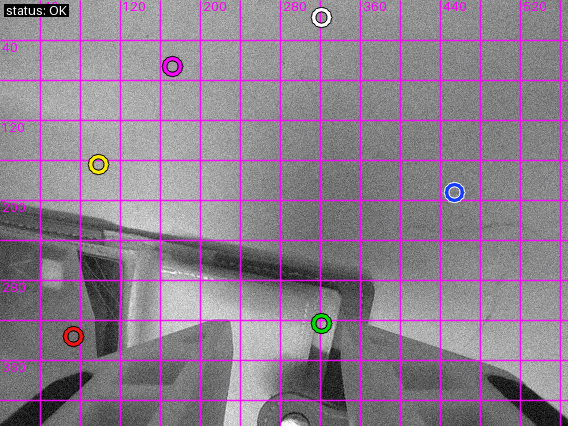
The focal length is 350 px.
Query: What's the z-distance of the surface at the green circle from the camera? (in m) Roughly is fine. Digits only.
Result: 0.13
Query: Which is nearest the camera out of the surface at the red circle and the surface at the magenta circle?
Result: surface at the magenta circle
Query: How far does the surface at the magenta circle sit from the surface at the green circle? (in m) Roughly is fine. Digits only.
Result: 0.10
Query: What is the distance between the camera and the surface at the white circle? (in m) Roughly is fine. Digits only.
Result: 0.11
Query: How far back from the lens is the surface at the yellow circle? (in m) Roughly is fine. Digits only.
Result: 0.13
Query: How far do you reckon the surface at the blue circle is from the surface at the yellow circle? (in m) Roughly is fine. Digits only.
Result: 0.13
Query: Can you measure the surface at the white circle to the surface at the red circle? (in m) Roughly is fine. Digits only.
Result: 0.15
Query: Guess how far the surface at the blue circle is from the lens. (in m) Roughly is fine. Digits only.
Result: 0.12
